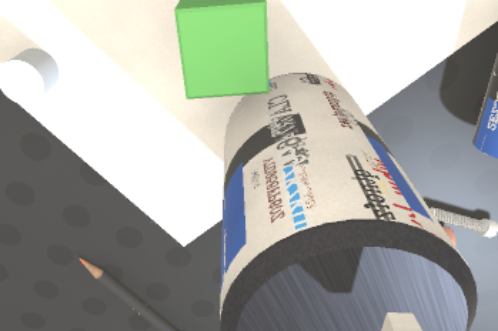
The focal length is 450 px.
### lateral offset of the pen from the gripper fingers? Report lengths in m. Positive means right.
-0.044

### Tell me the sideways distance I'd have to cover to line up with the can @ [327, 247]. Report lengths in m. Count right as positive.
+0.032

### How much lateral travel brings the tool tip in line with the bolt @ [467, 221]? Report lengths in m. Positive means right.
+0.133

